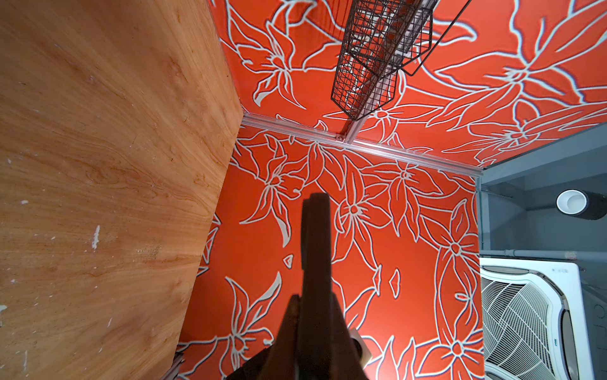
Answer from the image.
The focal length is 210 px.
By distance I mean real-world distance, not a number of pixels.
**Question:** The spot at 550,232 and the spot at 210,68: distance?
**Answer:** about 318.2 centimetres

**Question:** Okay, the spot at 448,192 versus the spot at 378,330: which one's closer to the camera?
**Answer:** the spot at 378,330

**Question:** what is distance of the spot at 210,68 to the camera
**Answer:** about 46.1 centimetres

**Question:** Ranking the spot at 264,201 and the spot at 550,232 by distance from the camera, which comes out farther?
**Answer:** the spot at 550,232

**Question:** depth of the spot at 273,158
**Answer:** about 79.6 centimetres

